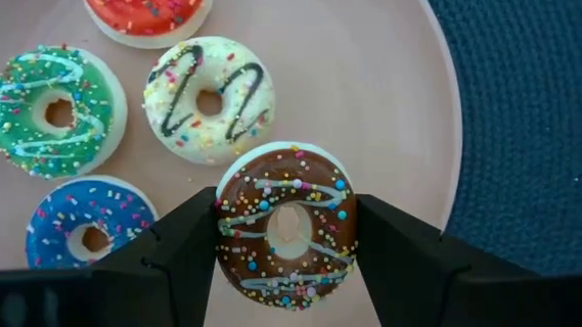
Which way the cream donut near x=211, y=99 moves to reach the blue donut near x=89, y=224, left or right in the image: left.
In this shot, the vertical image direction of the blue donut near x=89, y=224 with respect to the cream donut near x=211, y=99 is down.
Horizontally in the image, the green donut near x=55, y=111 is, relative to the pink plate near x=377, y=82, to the left.
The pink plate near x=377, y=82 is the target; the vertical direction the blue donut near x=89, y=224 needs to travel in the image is up.
